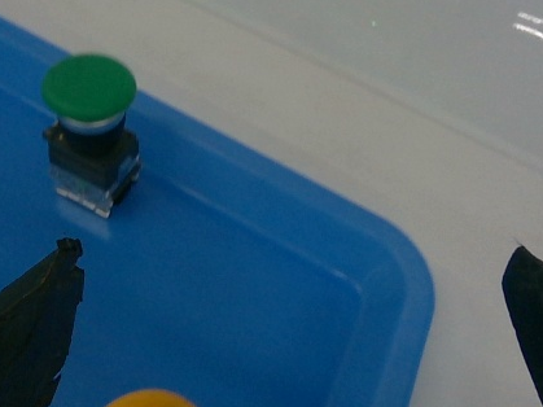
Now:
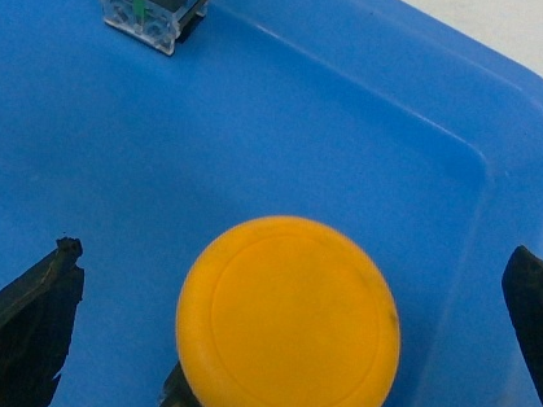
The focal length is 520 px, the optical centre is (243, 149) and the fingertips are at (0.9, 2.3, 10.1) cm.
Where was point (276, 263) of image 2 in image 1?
out of view
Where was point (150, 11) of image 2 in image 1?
[89, 187]
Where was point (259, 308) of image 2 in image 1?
out of view
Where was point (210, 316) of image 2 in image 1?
out of view
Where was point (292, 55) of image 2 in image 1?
[206, 208]
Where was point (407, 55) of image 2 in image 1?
[295, 211]
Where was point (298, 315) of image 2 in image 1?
out of view
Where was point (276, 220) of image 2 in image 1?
[144, 395]
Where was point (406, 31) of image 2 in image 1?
[291, 194]
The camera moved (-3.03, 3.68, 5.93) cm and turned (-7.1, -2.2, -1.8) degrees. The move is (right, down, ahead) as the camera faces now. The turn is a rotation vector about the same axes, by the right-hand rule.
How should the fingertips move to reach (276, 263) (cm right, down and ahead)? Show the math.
Match in image 1: out of view, so can't triangulate
Depth ≈ 8.9 cm
Right of the camera = (x - centre x) * depth / focal length = (276 - 243) * 8.9 / 520 = 0.6 cm
Down from the camera = (y - centre y) * depth / focal length = (263 - 149) * 8.9 / 520 = 2.0 cm
From the fingertips = (right, down, depth) - fingertips = (0.6, 2.0, 8.9) - (0.9, 2.3, 10.1) = (-0.3, -0.3, -1.2) cm
Is that point where the fingertips would close? yes
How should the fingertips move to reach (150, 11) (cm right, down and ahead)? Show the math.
Match in image 1: (89, 187)
Lens distortion: small
Without the rotation = (89, 187) rotated by (7.1, 2.2, 1.8) degrees = (111, 118)
Parallax in y = 118 - 11 = 107 px
Pixels from centre = 118 - 149 = -31 px
Depth = (focal length * move down - pixels from centre * move ahead) / parallax = (520 * 3.68 - (-31) * 5.93) / 107 = (1913.6 - (-183.83)) / 107 = 2097.43 / 107 = 19.6 cm
Right of the camera = (x - centre x) * depth / focal length = (150 - 243) * 19.6 / 520 = -3.5 cm
Down from the camera = (y - centre y) * depth / focal length = (11 - 149) * 19.6 / 520 = -5.2 cm
From the fingertips = (right, down, depth) - fingertips = (-3.5, -5.2, 19.6) - (0.9, 2.3, 10.1) = (-4.4, -7.5, 9.5) cm
Is that point where the fingertips would close? no
